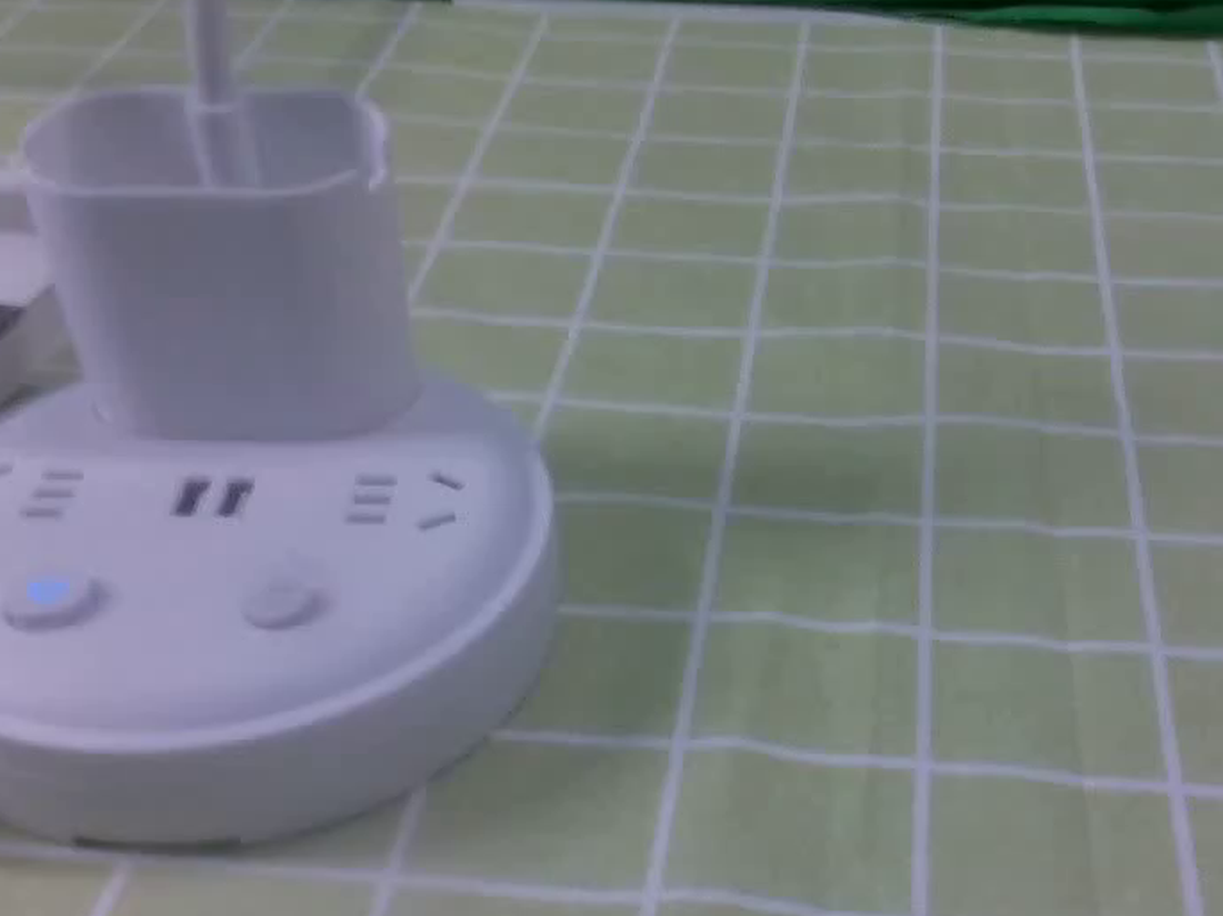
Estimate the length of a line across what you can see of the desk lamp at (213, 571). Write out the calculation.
Real size ≈ 13.5 cm
Edges: (30, 182), (332, 824)
Size in the image = sqrt((332 - 30)^2 + (824 - 182)^2) = 709 px
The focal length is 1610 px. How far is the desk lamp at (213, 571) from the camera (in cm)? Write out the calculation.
Depth = focal length * real size / size in the image = 1610 * 13.5 / 709 = 30.7 cm
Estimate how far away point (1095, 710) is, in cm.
33.1
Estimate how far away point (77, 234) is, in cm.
30.9
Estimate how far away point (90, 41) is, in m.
0.603
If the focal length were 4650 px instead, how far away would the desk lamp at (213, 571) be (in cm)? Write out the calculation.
Depth = focal length * real size / size in the image = 4650 * 13.5 / 709 = 88.5 cm
